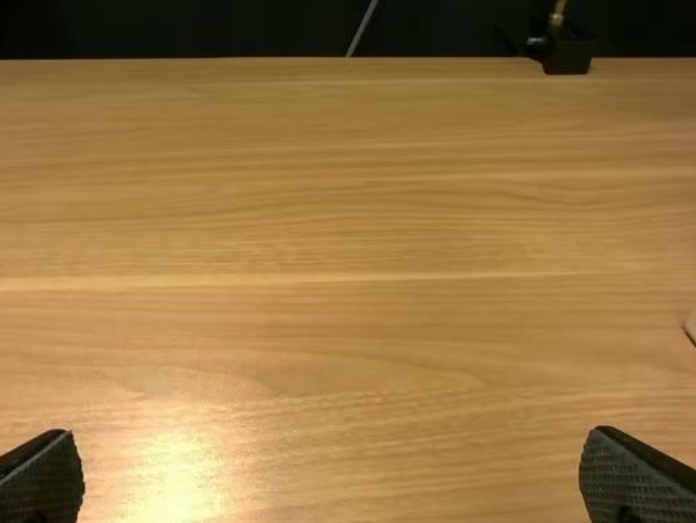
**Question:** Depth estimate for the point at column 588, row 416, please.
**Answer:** Approximately 24.7 centimeters.

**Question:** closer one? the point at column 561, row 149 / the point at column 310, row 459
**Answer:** The point at column 310, row 459 sits closer.

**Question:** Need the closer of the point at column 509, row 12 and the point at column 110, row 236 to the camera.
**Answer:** Closer: the point at column 110, row 236

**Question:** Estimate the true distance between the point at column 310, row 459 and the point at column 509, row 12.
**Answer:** They're about 53.7 centimeters apart.

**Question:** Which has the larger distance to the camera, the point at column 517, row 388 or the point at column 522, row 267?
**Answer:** That would be the point at column 522, row 267.

